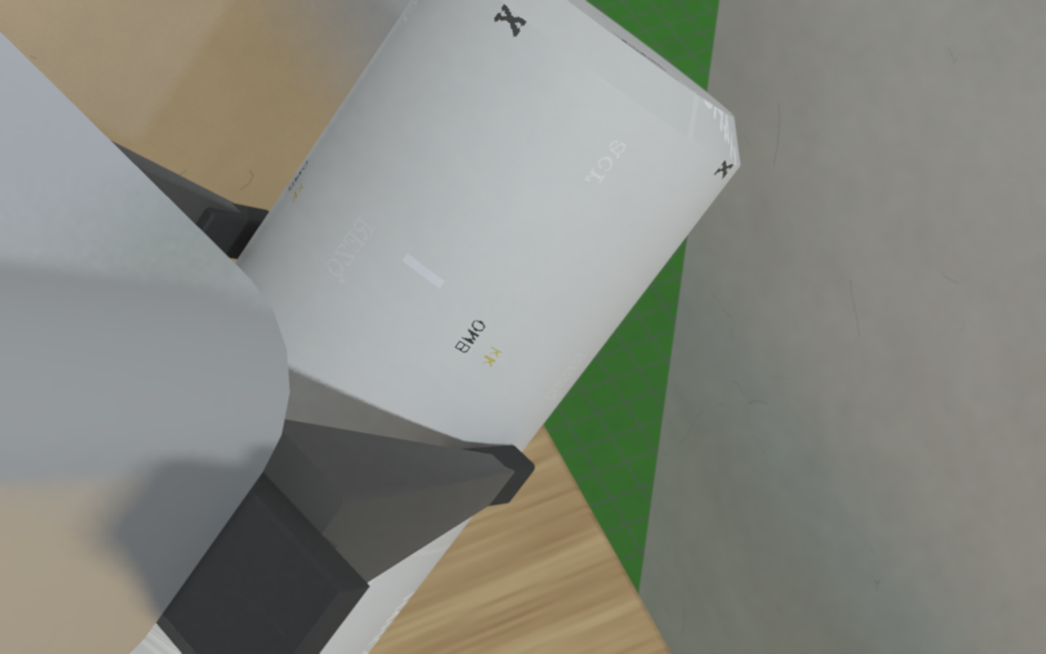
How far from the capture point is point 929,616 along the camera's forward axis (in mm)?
536

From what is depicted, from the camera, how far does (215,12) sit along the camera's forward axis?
1.365 ft

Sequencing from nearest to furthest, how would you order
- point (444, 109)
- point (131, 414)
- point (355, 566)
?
point (131, 414), point (355, 566), point (444, 109)

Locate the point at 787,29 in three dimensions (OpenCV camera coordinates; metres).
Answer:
(0.093, -0.104, 0.492)

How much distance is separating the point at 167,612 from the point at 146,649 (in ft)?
0.296

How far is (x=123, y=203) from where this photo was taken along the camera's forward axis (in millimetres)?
156

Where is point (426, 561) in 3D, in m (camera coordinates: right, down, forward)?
(-0.018, 0.043, 0.256)

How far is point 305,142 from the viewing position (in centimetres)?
46.8

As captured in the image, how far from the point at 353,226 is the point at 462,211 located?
0.063 ft

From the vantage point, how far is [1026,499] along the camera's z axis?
44.8cm

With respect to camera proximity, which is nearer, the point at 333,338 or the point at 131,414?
the point at 131,414

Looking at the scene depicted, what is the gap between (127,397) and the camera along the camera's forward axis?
0.440 ft

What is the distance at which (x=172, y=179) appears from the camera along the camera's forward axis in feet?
0.795

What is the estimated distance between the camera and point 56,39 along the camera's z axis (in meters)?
0.400

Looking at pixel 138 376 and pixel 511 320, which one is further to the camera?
pixel 511 320

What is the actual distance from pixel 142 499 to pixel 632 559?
1248 mm

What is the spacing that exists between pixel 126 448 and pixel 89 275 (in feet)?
0.056

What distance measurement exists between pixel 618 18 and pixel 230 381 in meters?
1.789

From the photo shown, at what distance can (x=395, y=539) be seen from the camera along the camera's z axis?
0.648 ft

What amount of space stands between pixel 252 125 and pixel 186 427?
0.324 m

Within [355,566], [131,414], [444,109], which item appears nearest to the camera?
[131,414]

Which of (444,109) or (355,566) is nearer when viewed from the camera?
(355,566)

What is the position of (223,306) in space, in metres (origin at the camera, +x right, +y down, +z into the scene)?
(-0.032, -0.002, 0.151)
